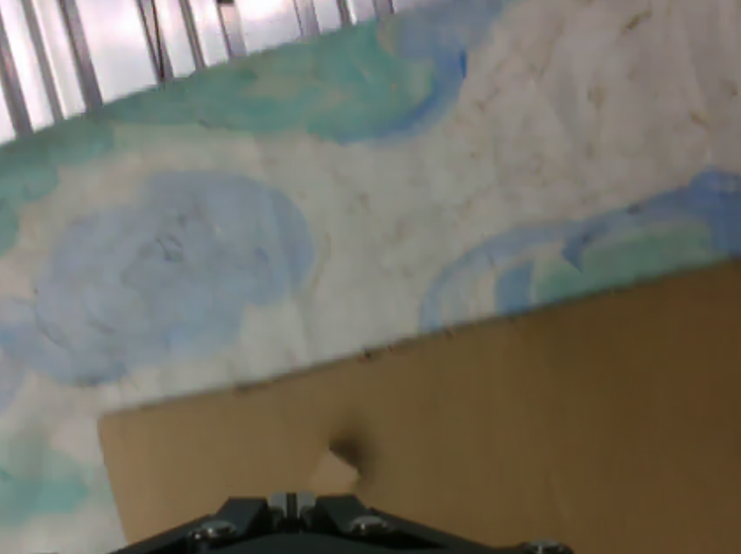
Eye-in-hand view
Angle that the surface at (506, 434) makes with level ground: 1°
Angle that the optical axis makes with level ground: 84°
